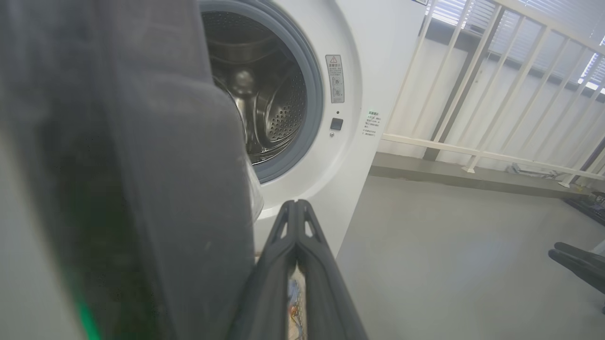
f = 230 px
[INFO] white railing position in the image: (472, 151)
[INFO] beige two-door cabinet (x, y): no beige two-door cabinet in view
